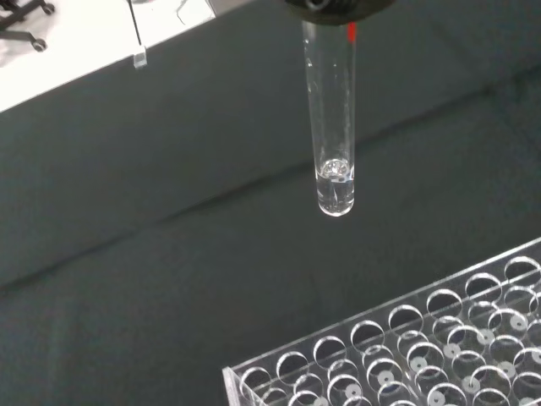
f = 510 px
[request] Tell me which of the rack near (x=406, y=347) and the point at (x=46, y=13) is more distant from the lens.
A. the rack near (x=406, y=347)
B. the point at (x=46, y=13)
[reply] B. the point at (x=46, y=13)
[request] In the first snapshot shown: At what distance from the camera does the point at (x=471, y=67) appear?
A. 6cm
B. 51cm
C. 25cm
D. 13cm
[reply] B. 51cm
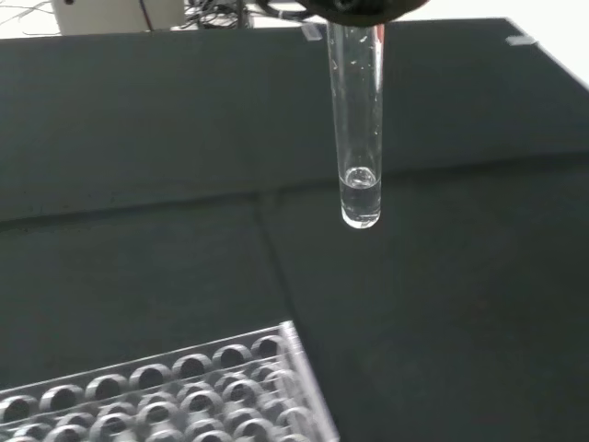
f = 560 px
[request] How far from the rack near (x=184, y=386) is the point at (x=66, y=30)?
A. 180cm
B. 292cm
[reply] A. 180cm
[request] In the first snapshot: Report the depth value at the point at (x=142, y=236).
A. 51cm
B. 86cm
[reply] A. 51cm
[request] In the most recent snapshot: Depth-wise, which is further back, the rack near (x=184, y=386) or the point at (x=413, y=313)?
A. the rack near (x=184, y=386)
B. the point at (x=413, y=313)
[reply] B. the point at (x=413, y=313)
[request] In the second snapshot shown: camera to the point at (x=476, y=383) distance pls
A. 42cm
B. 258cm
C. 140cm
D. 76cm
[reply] A. 42cm
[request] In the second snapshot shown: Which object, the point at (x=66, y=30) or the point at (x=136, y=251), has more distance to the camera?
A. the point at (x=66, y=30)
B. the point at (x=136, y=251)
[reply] A. the point at (x=66, y=30)
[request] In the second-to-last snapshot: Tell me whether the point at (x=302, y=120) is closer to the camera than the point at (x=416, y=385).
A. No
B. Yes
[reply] A. No
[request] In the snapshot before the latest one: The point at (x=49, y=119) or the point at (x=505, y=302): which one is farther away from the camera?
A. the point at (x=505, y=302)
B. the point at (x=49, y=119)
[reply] B. the point at (x=49, y=119)
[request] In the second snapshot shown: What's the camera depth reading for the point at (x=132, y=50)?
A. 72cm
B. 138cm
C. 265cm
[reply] A. 72cm
